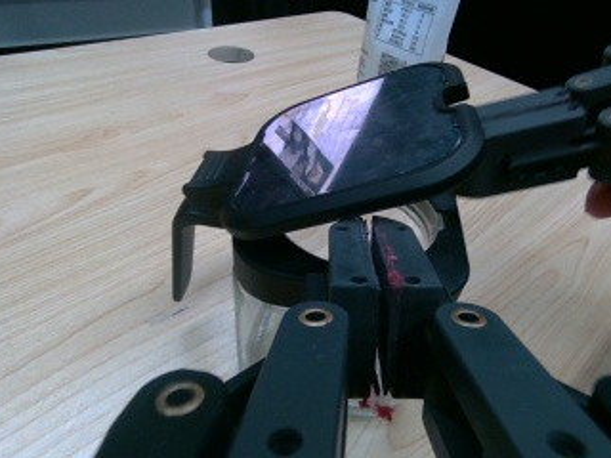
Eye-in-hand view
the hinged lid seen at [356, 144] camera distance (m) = 0.122
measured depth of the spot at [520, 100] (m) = 0.124
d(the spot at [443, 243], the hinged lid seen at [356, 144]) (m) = 0.040
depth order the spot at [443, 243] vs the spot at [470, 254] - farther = spot at [470, 254]
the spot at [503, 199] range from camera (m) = 0.294
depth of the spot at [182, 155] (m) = 0.301
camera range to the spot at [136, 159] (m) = 0.292
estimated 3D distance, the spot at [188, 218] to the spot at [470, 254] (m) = 0.176
